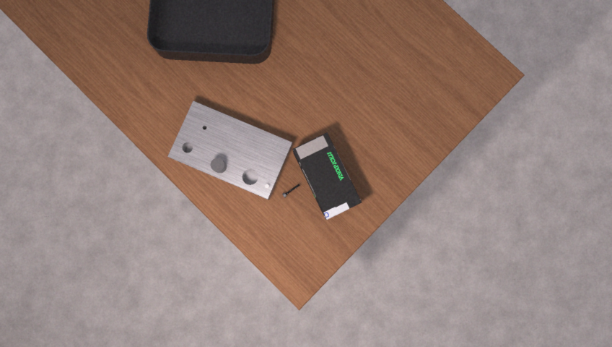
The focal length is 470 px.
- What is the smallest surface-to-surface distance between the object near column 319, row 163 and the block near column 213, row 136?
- roughly 0.7cm
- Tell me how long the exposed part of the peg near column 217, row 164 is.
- roughly 2.7cm
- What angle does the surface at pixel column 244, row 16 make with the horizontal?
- roughly 0 deg
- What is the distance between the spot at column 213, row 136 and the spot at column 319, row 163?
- roughly 19.2cm
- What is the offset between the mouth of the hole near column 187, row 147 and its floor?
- roughly 2.8cm
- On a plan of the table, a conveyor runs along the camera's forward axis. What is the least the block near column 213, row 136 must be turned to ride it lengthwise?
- roughly 67 deg
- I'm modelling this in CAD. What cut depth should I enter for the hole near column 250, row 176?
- roughly 3.0cm
